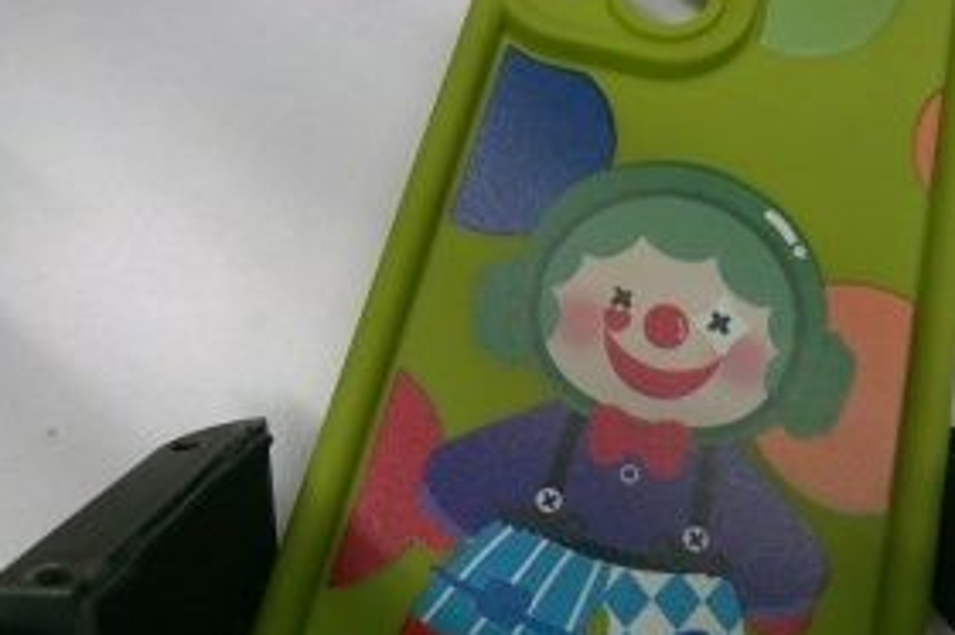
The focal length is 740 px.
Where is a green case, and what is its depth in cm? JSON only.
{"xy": [591, 616], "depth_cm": 8.7}
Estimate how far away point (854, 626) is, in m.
0.086
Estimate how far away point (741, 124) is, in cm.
10.5
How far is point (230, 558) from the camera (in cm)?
7.3
